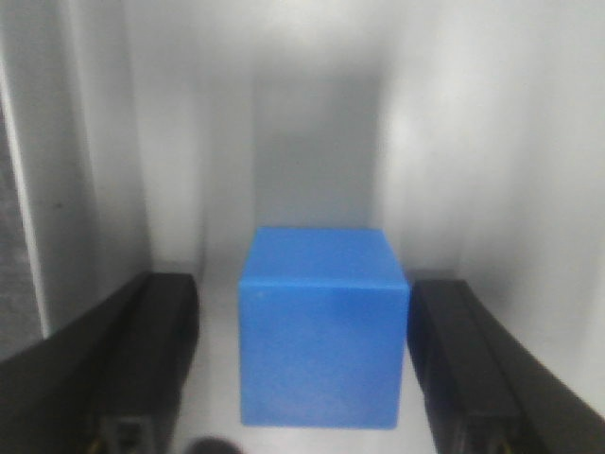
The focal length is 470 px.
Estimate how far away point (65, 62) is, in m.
0.11
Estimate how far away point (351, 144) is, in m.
0.12
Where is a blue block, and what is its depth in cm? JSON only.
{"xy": [324, 292], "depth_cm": 9.6}
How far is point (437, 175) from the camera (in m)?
0.12
